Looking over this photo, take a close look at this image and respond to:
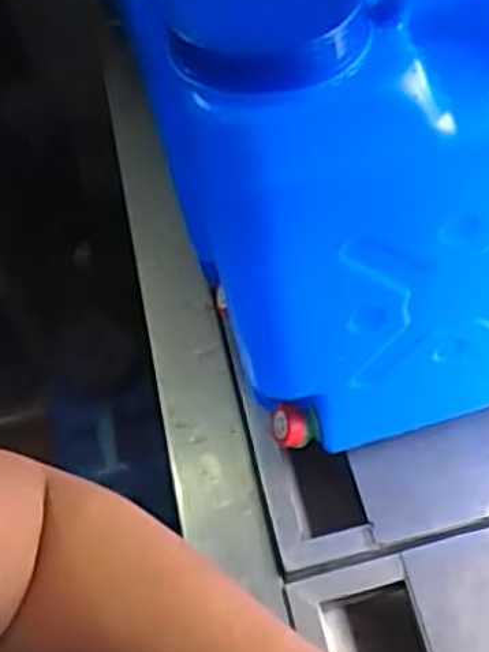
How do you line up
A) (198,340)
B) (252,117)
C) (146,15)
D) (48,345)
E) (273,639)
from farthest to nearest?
1. (48,345)
2. (198,340)
3. (146,15)
4. (252,117)
5. (273,639)

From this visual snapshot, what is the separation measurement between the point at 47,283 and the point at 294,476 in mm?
693

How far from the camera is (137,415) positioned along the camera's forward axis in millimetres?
1236

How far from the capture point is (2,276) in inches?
52.70

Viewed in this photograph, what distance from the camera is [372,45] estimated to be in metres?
0.508

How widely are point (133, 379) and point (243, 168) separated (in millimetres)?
762

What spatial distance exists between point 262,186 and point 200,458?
370mm

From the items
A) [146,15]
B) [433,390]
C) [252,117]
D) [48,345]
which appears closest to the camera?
[252,117]

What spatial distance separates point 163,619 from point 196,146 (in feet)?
1.026

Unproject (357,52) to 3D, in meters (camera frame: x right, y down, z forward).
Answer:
(0.068, -0.164, 0.502)

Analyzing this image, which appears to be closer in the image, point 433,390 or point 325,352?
point 325,352

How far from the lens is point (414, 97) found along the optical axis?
50.1 cm

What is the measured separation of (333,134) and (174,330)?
448mm

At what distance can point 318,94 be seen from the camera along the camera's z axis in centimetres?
49.2

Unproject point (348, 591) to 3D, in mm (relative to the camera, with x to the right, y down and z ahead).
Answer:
(90, 230, 709)

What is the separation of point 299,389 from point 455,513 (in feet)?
0.633

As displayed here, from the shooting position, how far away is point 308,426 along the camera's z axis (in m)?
0.769

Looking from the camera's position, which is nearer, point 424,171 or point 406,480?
point 424,171

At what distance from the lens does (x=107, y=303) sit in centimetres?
135.8

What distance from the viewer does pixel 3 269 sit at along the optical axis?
133.9 cm

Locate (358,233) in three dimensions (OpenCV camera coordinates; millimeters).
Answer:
(77, -62, 557)

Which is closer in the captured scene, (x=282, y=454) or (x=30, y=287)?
(x=282, y=454)

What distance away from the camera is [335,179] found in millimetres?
517
